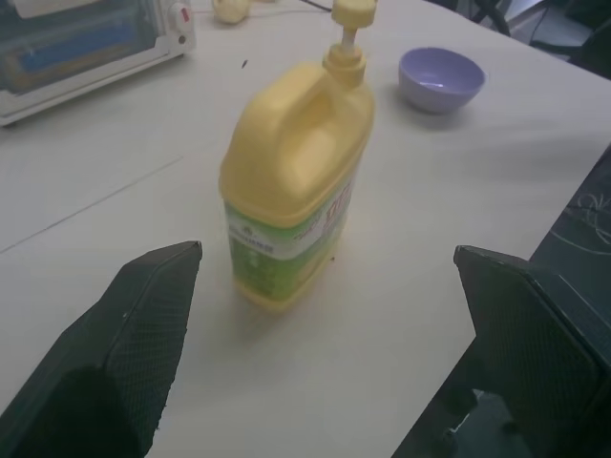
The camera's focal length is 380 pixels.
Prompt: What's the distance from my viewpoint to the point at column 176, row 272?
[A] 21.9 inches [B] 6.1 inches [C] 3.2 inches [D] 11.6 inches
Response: C

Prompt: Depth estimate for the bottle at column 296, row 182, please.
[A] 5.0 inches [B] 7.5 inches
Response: B

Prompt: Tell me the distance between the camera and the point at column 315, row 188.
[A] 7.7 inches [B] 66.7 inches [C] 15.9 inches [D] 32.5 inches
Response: A

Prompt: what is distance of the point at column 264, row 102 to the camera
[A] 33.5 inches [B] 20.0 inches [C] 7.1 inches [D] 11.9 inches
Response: C

